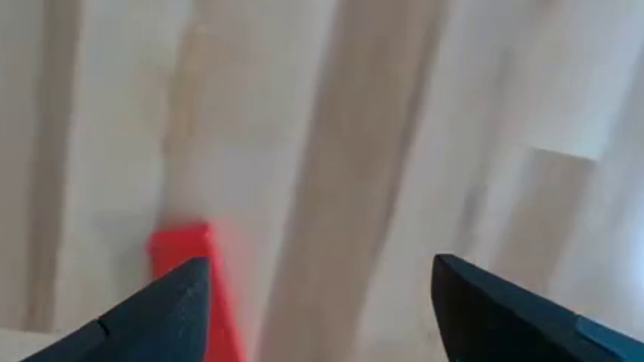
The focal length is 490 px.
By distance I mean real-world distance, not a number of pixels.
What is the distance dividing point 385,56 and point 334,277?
9.7cm

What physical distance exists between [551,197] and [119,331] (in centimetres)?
21.3

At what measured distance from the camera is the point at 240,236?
0.671ft

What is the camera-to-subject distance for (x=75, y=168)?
0.18 meters

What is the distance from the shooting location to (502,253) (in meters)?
0.24

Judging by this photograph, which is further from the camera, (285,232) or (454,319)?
(285,232)

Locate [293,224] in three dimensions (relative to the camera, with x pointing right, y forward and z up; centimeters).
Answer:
(-1.3, 20.8, -1.9)

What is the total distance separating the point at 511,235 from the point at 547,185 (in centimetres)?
2.7

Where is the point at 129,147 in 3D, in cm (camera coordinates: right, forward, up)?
(-7.5, 18.3, 1.3)

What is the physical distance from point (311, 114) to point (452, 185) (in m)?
0.07

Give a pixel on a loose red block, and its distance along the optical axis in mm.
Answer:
[222, 341], 203 mm

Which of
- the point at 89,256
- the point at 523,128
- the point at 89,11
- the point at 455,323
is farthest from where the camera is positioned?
the point at 523,128

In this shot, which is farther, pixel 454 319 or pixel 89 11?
pixel 89 11

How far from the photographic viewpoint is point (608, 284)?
0.840 ft

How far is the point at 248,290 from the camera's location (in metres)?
0.21

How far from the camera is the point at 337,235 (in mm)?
214

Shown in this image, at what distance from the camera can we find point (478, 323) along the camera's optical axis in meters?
0.09

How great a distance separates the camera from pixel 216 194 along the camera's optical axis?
0.646 feet
